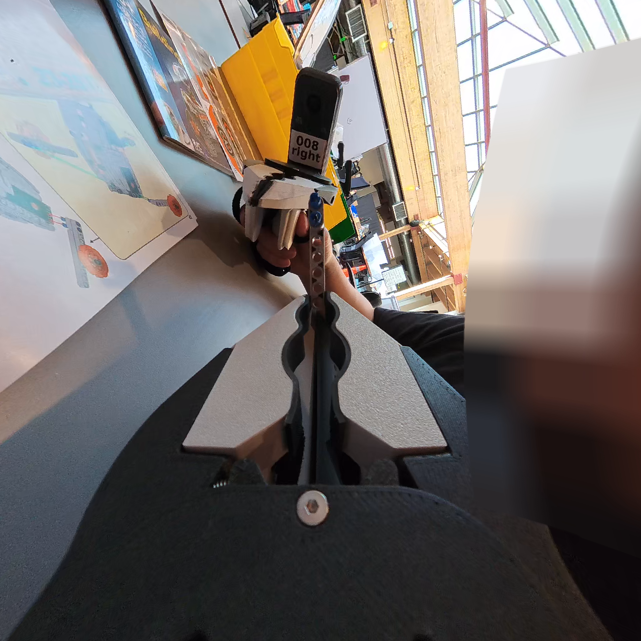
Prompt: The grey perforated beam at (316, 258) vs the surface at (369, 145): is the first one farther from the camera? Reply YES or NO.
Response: NO

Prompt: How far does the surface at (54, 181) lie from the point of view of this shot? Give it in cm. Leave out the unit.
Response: 11.5

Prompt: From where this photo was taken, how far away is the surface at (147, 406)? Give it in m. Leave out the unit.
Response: 0.128

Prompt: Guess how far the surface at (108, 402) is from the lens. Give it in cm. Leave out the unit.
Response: 11.3

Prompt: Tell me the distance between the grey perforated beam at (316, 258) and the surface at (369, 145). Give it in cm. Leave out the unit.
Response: 414.9

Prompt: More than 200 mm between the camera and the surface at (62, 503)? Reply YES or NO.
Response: NO

